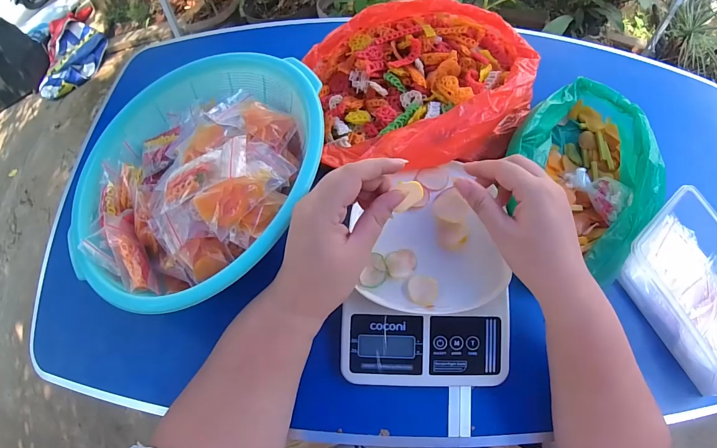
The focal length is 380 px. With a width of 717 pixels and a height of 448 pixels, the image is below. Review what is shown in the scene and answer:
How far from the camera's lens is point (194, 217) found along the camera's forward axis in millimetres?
343

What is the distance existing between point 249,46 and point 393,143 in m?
0.449

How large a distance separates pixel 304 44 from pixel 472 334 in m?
0.553

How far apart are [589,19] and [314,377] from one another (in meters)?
1.697

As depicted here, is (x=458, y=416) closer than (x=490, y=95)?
Yes

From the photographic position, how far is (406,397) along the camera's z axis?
0.333m

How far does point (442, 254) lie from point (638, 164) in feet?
0.853

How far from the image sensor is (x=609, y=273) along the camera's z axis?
0.345m

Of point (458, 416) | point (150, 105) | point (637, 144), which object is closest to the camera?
point (458, 416)

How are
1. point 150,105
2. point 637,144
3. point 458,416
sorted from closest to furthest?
point 458,416 → point 637,144 → point 150,105

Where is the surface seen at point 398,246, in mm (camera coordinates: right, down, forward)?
(38, 21, 358)

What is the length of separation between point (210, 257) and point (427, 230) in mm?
207

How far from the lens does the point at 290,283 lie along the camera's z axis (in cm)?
29.2

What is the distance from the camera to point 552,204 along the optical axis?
0.866ft

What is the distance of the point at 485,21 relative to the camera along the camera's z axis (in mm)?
433

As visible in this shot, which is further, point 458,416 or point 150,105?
point 150,105

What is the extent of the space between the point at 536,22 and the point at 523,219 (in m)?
1.745

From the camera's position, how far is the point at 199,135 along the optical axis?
396 mm

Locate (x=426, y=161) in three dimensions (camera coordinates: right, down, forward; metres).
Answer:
(0.068, -0.064, 0.380)

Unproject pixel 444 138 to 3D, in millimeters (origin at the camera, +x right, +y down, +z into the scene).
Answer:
(83, -87, 368)

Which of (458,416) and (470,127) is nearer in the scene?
(458,416)

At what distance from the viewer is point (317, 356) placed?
0.356 meters

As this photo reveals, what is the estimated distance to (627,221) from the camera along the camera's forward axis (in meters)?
0.344
